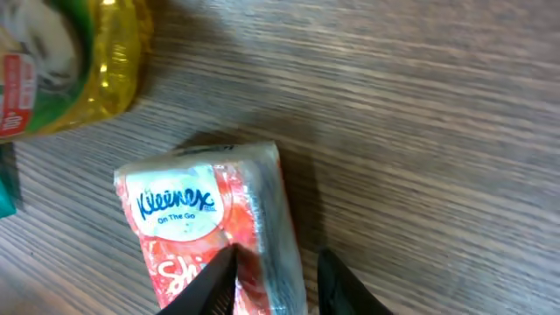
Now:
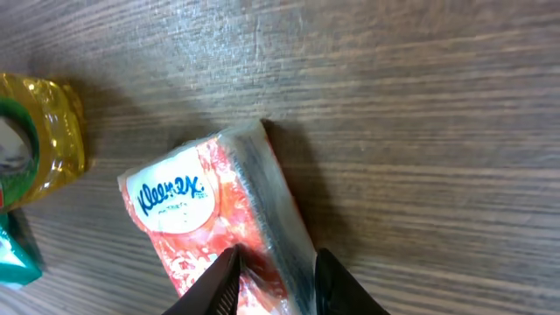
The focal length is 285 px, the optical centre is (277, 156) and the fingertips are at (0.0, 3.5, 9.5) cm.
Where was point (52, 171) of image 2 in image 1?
[89, 103]
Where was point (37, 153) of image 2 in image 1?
[86, 74]
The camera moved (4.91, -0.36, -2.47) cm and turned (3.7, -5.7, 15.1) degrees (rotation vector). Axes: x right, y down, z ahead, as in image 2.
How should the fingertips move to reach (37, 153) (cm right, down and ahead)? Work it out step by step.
Same point in image 1: (86, 74)
Lens distortion: small
With the camera's turn undone = (86, 74) rotated by (-3.7, 5.7, -15.1) degrees = (115, 143)
Disparity in x = 115 - 37 = 78 px
Pixels from centre = 115 - 277 = -162 px
Depth = (focal length * move right - pixels from centre * move ahead) / disparity = (285 * 4.91 - (-162) * (-2.47)) / 78 = (1399.35 - 400.14) / 78 = 999.21 / 78 = 12.8 cm
Right of the camera = (x - centre x) * depth / focal length = (37 - 277) * 12.8 / 285 = -10.8 cm
Down from the camera = (y - centre y) * depth / focal length = (153 - 156) * 12.8 / 285 = -0.1 cm
From the fingertips = (right, down, depth) - fingertips = (-10.8, -0.1, 12.8) - (0.0, 3.5, 9.5) = (-10.8, -3.6, 3.3) cm
Would the fingertips close on that exact spot? no
